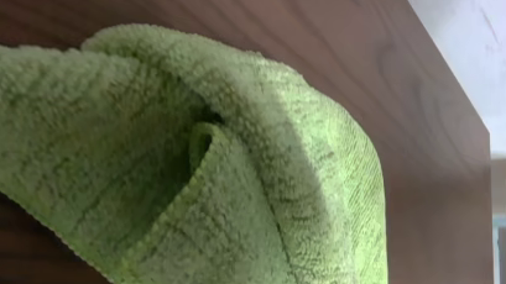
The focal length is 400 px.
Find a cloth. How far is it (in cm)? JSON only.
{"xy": [161, 141], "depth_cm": 11.9}
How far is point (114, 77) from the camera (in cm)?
10.1
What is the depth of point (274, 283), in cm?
13.9
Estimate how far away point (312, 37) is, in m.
0.234
